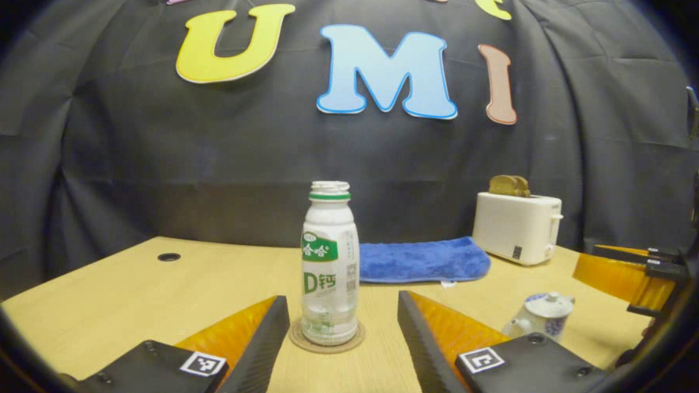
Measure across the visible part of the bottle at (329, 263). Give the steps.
Real size ≈ 5.7 cm
Opposite edges: (302, 263), (358, 263)
Apparent size = 358 - 302 = 56 px
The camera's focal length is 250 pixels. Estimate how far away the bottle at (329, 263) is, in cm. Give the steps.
Depth = focal length * real size / apparent size = 250 * 5.7 / 56 = 25.4 cm
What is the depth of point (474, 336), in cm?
8.1
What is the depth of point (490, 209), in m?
0.568
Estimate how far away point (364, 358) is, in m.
0.212
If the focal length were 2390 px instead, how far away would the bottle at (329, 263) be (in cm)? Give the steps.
Depth = focal length * real size / apparent size = 2390 * 5.7 / 56 = 243.3 cm
